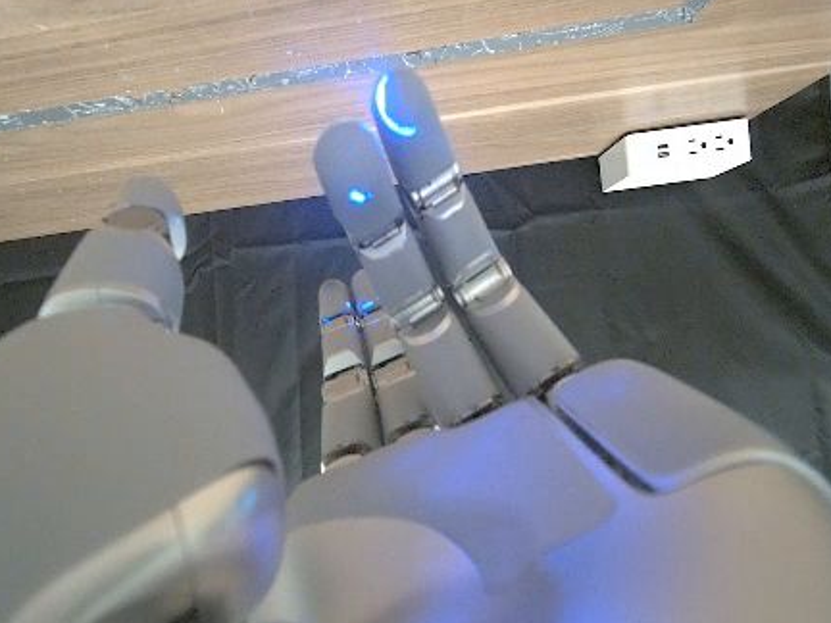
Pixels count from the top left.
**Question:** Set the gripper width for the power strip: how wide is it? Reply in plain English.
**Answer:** The breadth of the power strip is about 5.8 cm.

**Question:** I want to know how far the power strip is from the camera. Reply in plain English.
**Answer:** Along the camera's viewing axis, the power strip is 47.8 cm out.

